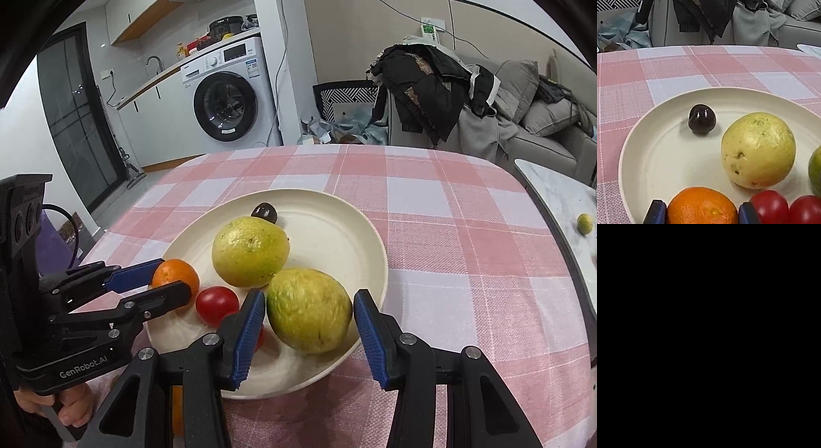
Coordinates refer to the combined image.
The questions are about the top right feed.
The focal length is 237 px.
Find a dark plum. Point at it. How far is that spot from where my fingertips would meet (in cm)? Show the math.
Where the fingertips would meet: at (702, 208), depth ~ 13.1 cm
Dark plum: at (702, 119), depth ~ 20.1 cm
Ahead = object depth - fingertip depth = 20.1 - 13.1 = 7.0 cm
Right of the fingertips ~ 0.0 cm
Down from the fingertips ~ -5.8 cm
Distance = sqrt(ahead**2 + right**2 + down**2) = sqrt(7.0**2 + 0.0**2 + (-5.8)**2) = 9.1 cm
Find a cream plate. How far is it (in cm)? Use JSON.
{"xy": [655, 152], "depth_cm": 18.5}
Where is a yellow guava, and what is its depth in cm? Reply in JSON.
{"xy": [758, 150], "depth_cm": 14.0}
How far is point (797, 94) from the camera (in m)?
0.301
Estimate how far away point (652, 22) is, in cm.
121.5
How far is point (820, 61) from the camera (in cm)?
42.7
